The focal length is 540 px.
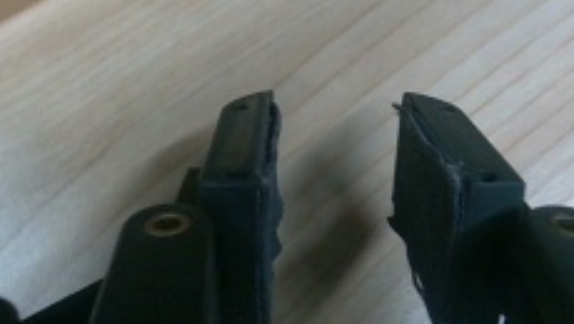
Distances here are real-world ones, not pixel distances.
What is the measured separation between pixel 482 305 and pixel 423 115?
0.099 ft

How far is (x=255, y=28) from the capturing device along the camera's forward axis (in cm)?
13.4

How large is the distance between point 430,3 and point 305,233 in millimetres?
67

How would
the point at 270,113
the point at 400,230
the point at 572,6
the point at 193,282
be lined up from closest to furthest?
the point at 193,282
the point at 270,113
the point at 400,230
the point at 572,6

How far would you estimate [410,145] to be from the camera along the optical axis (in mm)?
91

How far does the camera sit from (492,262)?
7.4cm

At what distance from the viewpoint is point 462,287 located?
0.249ft

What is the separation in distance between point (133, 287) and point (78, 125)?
7.3 centimetres

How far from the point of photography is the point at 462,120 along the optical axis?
3.42 inches

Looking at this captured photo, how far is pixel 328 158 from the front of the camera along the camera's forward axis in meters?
0.12

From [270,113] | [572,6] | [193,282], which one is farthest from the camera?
[572,6]

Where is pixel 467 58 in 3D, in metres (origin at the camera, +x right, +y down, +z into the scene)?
(0.045, -0.026, 0.132)

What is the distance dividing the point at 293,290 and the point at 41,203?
0.06 metres

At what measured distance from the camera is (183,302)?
6.2cm

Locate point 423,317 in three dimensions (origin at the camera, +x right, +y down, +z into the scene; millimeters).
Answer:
(28, 32, 115)

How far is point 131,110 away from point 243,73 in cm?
2.8

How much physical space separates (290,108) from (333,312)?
4.7cm

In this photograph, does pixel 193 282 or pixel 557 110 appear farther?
pixel 557 110

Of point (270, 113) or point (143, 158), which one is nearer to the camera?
point (270, 113)

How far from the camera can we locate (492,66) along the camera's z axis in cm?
13.2

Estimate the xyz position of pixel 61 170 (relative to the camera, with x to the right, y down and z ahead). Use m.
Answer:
(-0.051, 0.002, 0.122)

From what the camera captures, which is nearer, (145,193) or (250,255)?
(250,255)

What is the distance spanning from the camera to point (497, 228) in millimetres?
72
